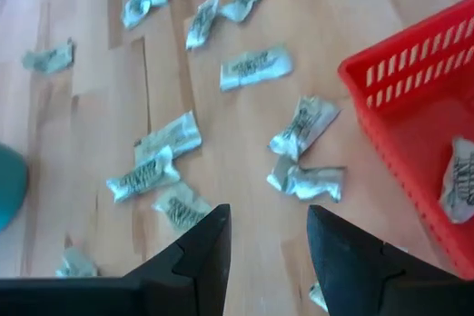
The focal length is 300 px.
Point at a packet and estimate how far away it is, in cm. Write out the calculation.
Position in the image: (257, 66)
Edges: (221, 75), (290, 58)
Apparent span = √((290 - 221)² + (75 - 58)²) = 71 px
True span ≈ 5.9 cm
Depth = focal length · true span / apparent span = 300 · 5.9 / 71 = 24.9 cm
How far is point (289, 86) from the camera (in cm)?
23.5
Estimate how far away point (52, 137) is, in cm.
28.8
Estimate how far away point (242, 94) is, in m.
0.244
